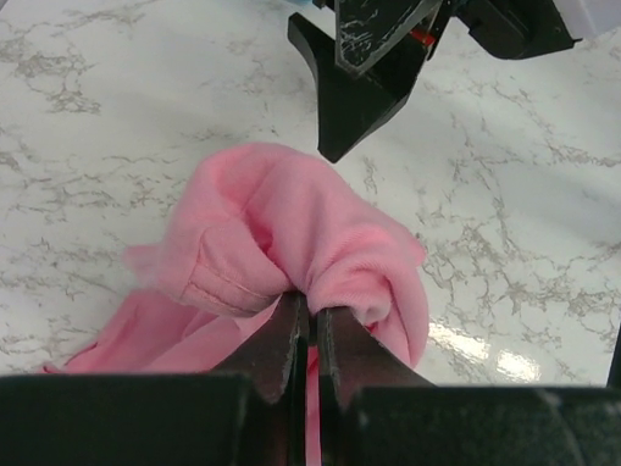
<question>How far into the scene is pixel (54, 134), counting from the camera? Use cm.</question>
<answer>45.5 cm</answer>
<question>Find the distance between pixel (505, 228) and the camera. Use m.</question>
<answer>0.487 m</answer>
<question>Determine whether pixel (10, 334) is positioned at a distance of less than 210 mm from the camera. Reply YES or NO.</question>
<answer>NO</answer>
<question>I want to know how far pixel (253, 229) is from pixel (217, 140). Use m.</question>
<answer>0.351 m</answer>
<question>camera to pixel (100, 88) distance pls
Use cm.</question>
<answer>47.0 cm</answer>
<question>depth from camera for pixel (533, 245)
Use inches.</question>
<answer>19.2 in</answer>
